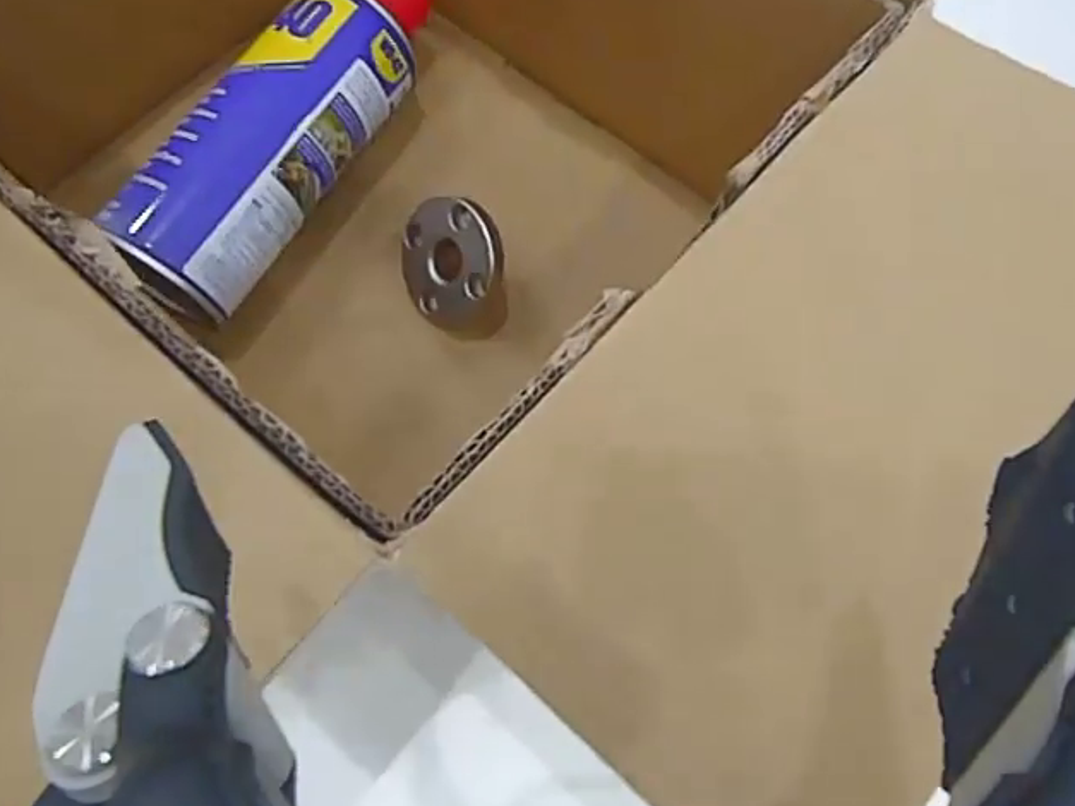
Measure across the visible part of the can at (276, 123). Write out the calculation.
Physical span ≈ 6.3 cm
Endpoints: (220, 74), (338, 178)
Span in pixels = √((338 − 220)² + (178 − 74)²) = 157 px
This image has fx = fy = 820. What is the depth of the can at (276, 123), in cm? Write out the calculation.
Depth = focal length × physical span ÷ span in pixels = 820 × 6.3 ÷ 157 = 32.9 cm
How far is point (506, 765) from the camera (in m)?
0.323
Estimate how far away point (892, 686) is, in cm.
17.5
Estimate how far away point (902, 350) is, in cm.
20.9
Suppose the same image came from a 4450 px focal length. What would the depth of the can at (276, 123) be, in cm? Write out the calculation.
Depth = focal length × physical span ÷ span in pixels = 4450 × 6.3 ÷ 157 = 178.6 cm
